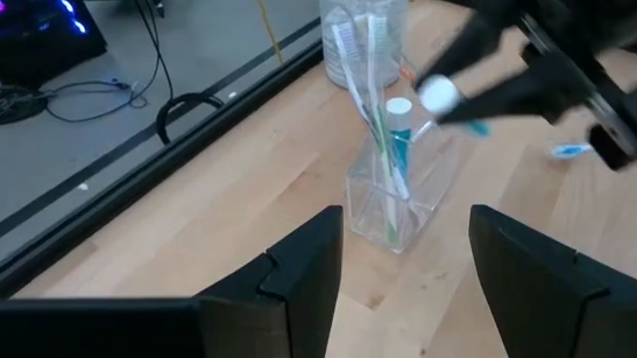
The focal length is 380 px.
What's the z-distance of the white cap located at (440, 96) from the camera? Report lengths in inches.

9.0 inches

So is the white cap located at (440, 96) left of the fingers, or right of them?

right

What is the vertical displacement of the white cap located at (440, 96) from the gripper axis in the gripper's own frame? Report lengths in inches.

up: 0.4 inches

